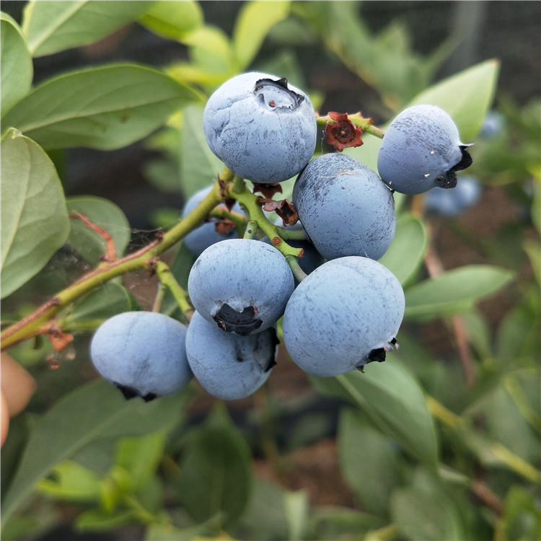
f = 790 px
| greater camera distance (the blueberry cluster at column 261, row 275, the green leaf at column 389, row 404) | The green leaf. |
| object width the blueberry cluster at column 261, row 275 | 5 cm. |
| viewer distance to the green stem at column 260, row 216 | 11 cm. |
